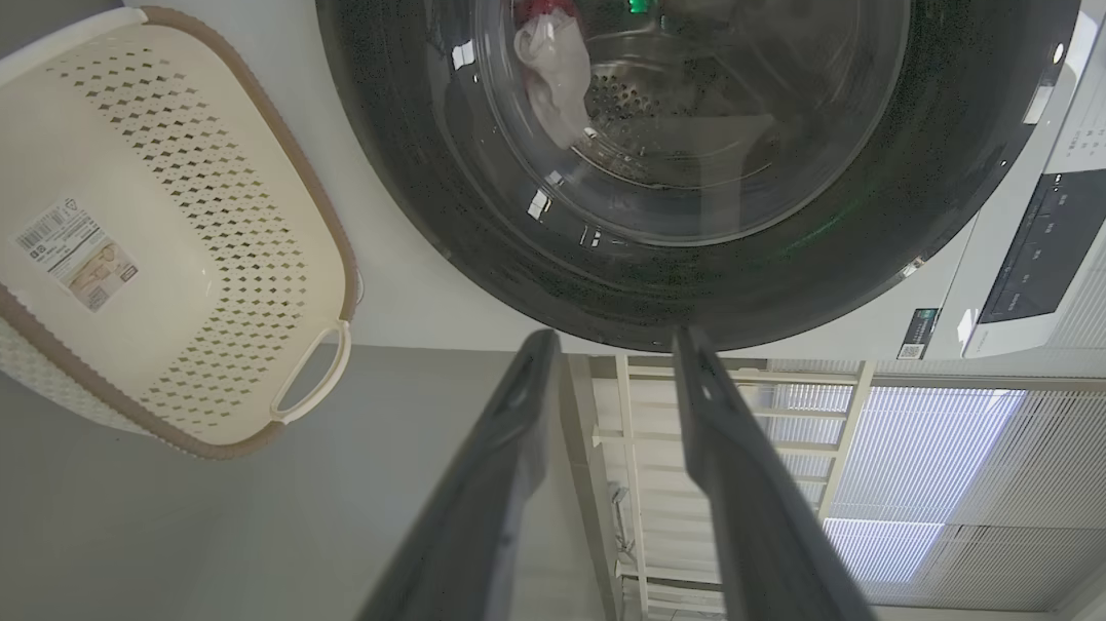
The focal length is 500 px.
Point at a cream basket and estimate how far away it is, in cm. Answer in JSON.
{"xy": [156, 265], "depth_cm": 44.9}
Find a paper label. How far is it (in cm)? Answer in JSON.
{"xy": [69, 247], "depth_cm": 37.8}
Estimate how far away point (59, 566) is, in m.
0.371
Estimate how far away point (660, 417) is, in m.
1.915
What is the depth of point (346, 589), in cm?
71.6
